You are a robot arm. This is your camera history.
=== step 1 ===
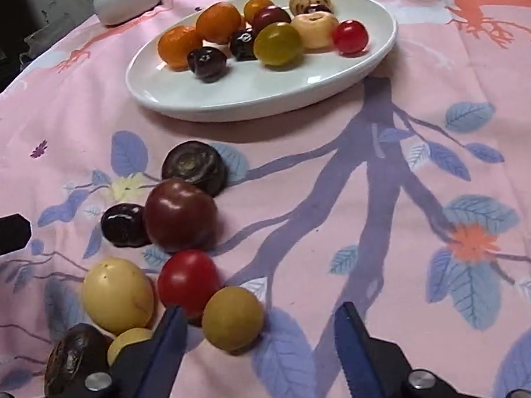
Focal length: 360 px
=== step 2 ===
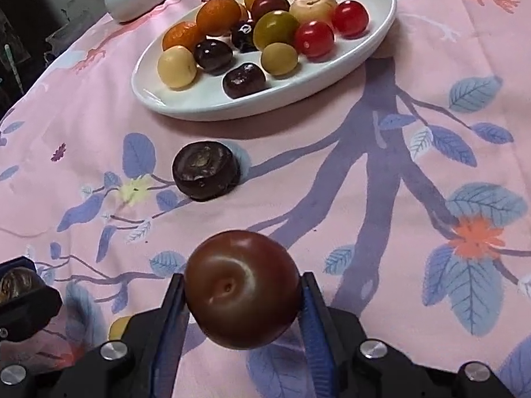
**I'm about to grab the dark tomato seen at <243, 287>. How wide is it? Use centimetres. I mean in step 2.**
4 centimetres

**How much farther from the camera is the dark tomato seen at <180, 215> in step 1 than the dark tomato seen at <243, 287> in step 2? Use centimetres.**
8 centimetres

